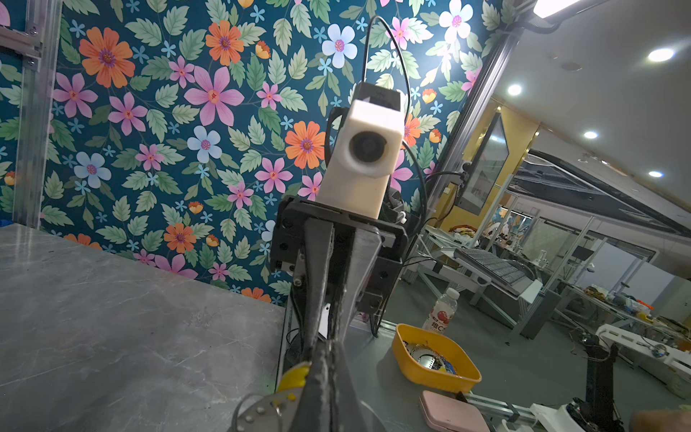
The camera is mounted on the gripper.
<question>I need to center on the yellow-tagged key at x=294, y=376. Shift left or right?</question>
<answer>left</answer>
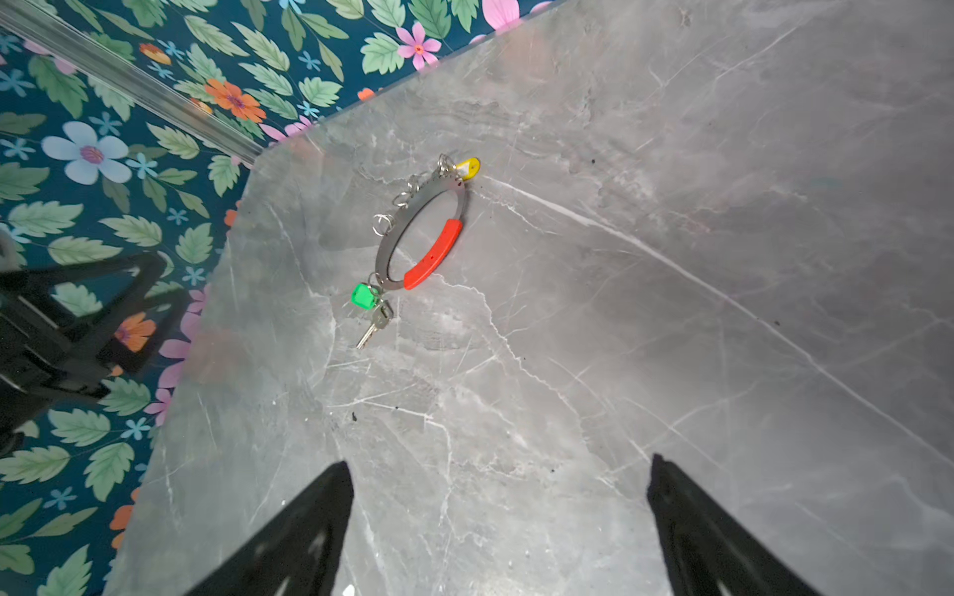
<question>I need to center on the red sleeve at x=434, y=255. Shift left or right?</question>
<answer>left</answer>
